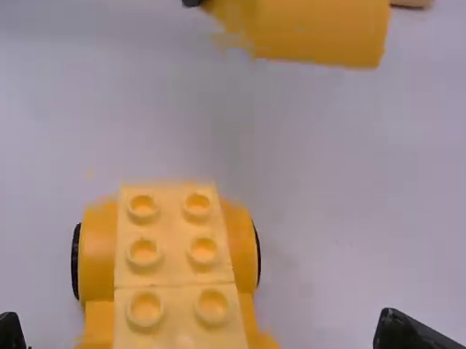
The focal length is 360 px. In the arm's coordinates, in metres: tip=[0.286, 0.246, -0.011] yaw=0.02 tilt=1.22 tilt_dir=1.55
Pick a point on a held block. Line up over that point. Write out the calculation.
Held block: pixel (316, 21)
Spot straight below the gripper: (200, 330)
Error right in the picture ≈ 0.017 m
Error up in the picture ≈ 0.036 m
Picture right, in the arm's axes = (cos(yaw), sin(yaw)) = (cos(0.02), sin(0.02)) = (1.000, 0.020)
Picture up, in the arm's axes = (-sin(yaw), cos(yaw)) = (-0.020, 1.000)
Move = error right · picture right + error up · picture up = 0.017 · (1.000, 0.020) + 0.036 · (-0.020, 1.000) = (0.016, 0.036) m
Target = tip + move = (0.286, 0.246) + (0.016, 0.036) = (0.302, 0.282) m
Length of the move = √(0.016² + 0.036²) = 0.039 m
Lined up already (within 0.02 m)? 0.039 ≥ 0.02, so no
